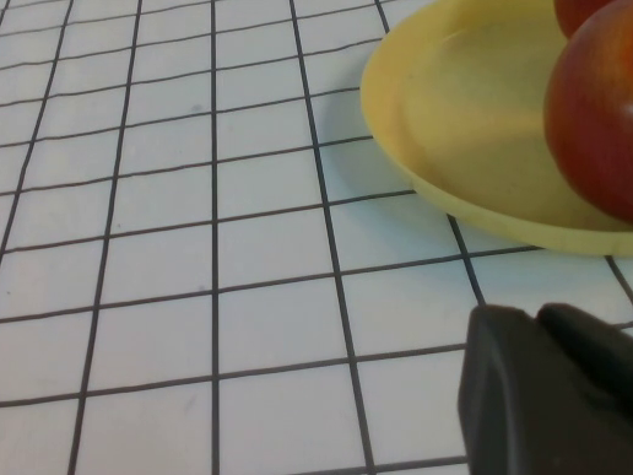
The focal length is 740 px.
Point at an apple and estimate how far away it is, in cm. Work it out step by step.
Pixel: (591, 92)
Endpoints: (590, 17), (590, 201)
Size in the image = 201 − 17 = 184 px
Real size ≈ 6.5 cm
Distance = focal length × real size / size in the image = 740 × 6.5 / 184 = 26.1 cm
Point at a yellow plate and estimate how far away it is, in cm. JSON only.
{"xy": [455, 80], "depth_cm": 35.7}
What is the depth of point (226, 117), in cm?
38.0
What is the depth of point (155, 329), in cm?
29.1
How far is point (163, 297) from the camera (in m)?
0.301
